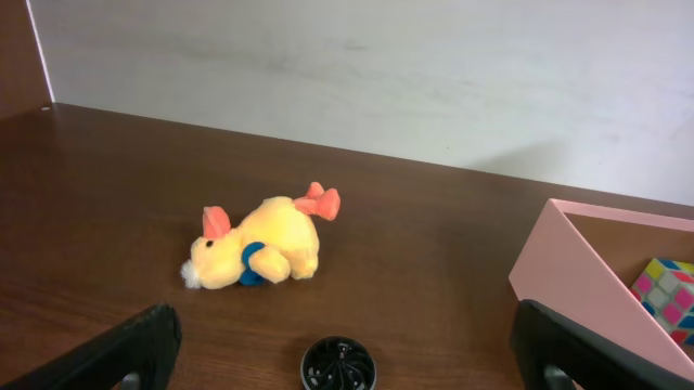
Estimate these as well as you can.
Name the object, the black disc or the yellow plush toy, that is closer to the gripper's fingertips.
=> the black disc
The colour cube at (664, 286) is the target. Which way does the yellow plush toy have to move in the image to reach it, right or left?
=> right
Taking the colour cube at (664, 286) as the starting point, is the black disc up or down in the frame?
=> down
